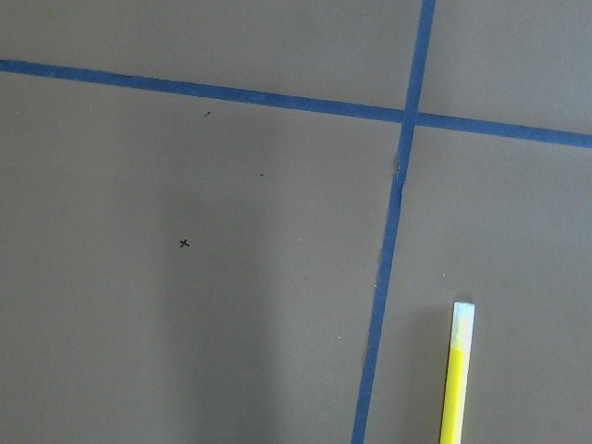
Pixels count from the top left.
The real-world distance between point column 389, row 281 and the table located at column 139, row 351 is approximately 218 mm.
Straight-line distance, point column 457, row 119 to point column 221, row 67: 190 mm.
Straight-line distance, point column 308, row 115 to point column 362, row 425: 261 mm.
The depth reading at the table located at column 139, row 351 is 361 mm.
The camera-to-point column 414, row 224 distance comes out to 344 mm.
